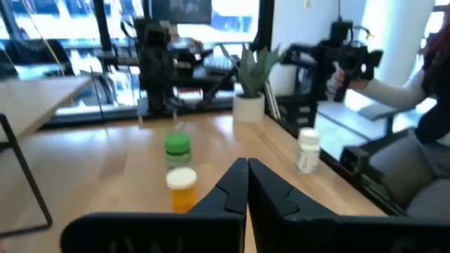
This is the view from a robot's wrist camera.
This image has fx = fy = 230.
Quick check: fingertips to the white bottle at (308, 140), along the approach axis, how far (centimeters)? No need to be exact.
31 centimeters

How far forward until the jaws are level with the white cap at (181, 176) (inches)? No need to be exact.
8 inches

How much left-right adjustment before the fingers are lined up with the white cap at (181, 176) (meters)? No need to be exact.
left 0.08 meters

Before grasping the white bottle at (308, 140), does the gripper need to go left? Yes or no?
no

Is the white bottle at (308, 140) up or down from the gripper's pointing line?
down

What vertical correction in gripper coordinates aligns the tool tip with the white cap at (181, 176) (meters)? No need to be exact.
down 0.13 meters

